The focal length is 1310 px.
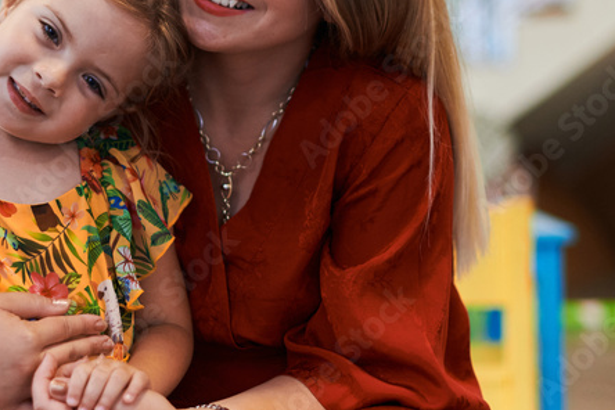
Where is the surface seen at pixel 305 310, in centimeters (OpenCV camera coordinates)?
(0, 11, 134)

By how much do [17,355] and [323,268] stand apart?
12.6 inches

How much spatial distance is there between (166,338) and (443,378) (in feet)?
0.88

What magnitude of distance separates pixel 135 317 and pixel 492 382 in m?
1.13

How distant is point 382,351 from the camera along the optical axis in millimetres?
1252

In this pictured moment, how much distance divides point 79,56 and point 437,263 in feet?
1.35

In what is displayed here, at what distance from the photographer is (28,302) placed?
3.85 feet

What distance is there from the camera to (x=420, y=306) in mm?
1286

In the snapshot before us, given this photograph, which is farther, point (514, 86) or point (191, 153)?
point (514, 86)

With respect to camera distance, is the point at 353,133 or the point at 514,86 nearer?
the point at 353,133

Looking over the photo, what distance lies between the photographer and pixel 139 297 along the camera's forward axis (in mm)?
1284

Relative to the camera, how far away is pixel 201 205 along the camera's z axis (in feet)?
4.38

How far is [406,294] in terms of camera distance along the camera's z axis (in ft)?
4.21

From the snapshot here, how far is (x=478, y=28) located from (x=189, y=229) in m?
5.53

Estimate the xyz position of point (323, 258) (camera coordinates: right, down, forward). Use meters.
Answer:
(0.02, 0.05, 1.31)

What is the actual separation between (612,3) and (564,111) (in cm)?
79

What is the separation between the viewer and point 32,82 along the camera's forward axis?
1.18 metres

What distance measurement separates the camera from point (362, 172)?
131 cm

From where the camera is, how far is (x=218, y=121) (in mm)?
1387

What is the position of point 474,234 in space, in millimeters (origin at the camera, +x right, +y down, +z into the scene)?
(177, 31, 1409)

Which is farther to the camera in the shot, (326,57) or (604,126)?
(604,126)
